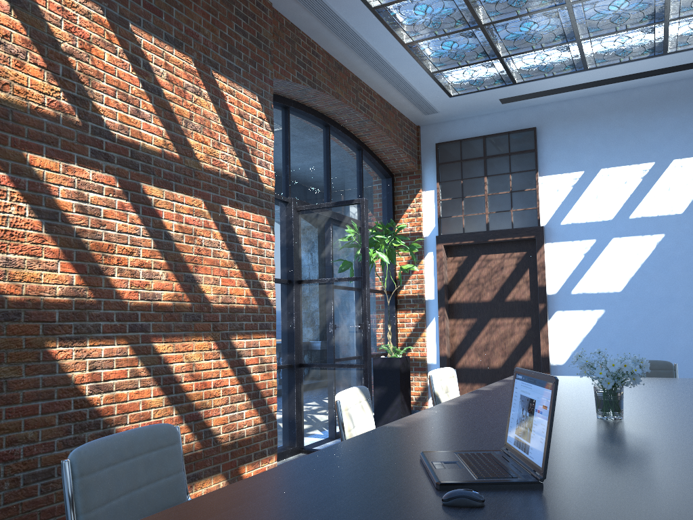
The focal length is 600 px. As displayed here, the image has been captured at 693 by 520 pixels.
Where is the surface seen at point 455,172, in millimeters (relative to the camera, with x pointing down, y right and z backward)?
(-1488, 1458, -8047)

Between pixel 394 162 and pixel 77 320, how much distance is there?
561 centimetres

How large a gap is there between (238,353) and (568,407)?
2426mm

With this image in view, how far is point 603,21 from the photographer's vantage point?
5.57 metres

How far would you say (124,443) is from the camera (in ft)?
5.88

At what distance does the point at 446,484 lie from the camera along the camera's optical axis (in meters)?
1.52

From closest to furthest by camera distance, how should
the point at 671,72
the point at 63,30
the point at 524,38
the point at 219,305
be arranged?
the point at 63,30 → the point at 219,305 → the point at 524,38 → the point at 671,72

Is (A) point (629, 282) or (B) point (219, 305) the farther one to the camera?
(A) point (629, 282)

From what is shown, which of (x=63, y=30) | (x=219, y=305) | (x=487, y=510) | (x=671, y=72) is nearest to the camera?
(x=487, y=510)

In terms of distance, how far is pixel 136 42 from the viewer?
3.71 m

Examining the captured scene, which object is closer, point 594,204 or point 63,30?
point 63,30

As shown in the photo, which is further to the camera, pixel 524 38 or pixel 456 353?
pixel 456 353

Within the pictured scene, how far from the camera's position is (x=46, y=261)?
3084 mm

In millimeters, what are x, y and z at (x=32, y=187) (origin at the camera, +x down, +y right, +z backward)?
(-486, -1590, -3033)

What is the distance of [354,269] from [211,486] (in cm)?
248

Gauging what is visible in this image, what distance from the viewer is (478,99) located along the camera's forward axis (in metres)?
7.42

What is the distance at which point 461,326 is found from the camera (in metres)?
8.00

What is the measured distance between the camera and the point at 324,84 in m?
5.96

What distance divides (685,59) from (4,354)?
689cm

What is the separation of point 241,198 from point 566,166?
15.1ft

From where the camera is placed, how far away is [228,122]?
4.50m

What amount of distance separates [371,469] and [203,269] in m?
2.70

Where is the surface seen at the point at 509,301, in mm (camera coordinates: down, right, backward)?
(228, 2107, -7731)
